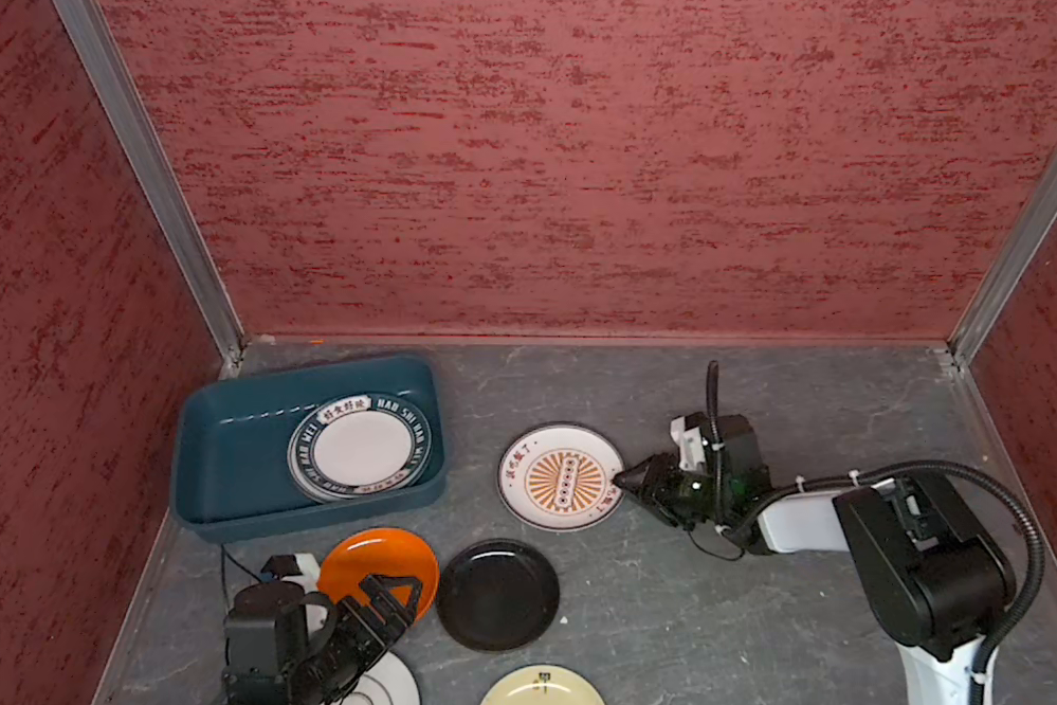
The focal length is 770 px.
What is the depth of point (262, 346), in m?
1.257
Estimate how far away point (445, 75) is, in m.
0.935
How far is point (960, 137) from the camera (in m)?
1.015
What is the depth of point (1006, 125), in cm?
99.9
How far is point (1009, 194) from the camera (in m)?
1.077
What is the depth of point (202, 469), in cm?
106.5
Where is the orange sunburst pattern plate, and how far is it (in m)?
(556, 476), 1.068 m
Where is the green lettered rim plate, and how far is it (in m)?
(362, 447), 1.070 m
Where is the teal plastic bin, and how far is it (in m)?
(236, 476), 1.067 m
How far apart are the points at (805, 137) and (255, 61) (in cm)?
69.7
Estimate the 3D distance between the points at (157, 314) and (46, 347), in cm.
24.1
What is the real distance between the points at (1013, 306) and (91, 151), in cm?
129.4
